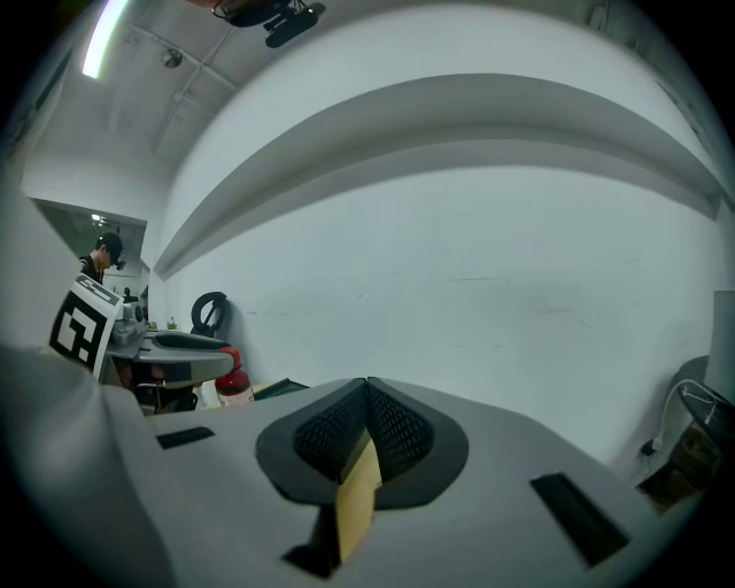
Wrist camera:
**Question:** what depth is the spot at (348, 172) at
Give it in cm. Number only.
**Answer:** 45.7

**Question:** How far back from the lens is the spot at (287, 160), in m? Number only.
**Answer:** 0.461

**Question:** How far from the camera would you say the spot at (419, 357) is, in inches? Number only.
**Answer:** 14.4

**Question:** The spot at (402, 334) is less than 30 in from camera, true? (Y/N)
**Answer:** Y

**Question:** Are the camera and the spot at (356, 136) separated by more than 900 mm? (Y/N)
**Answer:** N

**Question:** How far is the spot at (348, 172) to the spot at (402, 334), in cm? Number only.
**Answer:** 48.1

